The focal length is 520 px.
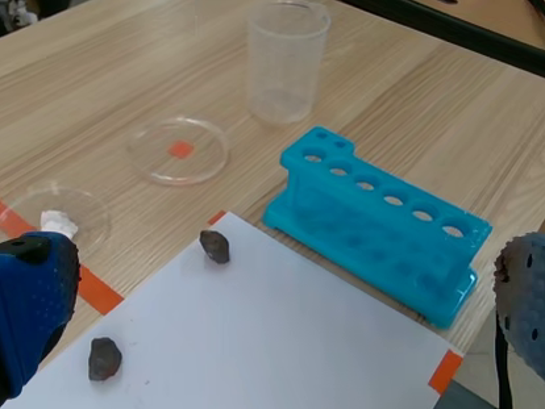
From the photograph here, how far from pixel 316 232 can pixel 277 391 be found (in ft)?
0.450

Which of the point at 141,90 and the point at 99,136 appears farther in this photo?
the point at 141,90

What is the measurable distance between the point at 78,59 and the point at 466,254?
1.554 ft

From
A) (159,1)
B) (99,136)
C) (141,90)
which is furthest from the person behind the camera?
(159,1)

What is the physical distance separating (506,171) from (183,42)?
15.55 inches

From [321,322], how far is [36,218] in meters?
0.248

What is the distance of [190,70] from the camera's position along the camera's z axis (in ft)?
1.980

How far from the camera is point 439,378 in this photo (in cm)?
35.6

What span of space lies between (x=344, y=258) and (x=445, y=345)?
0.098 metres

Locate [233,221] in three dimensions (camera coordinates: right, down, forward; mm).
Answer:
(-33, 15, 441)

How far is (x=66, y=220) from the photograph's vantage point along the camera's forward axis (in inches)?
16.29

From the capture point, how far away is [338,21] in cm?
72.0

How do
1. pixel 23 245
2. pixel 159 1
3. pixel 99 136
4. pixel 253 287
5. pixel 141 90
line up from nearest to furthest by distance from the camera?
pixel 23 245
pixel 253 287
pixel 99 136
pixel 141 90
pixel 159 1

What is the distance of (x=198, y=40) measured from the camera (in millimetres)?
653

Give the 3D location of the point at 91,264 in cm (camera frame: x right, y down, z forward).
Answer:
(-14.1, 4.7, 39.4)

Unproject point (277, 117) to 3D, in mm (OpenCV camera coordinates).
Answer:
(4, -88, 545)

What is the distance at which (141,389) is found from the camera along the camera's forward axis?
0.326 m

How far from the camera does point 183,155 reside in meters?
0.496

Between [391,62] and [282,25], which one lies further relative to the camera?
[391,62]

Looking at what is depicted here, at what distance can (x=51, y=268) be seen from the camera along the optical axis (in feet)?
0.327

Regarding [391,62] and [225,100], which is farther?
[391,62]

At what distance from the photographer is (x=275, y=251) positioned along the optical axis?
1.387ft

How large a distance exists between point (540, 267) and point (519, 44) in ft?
2.467
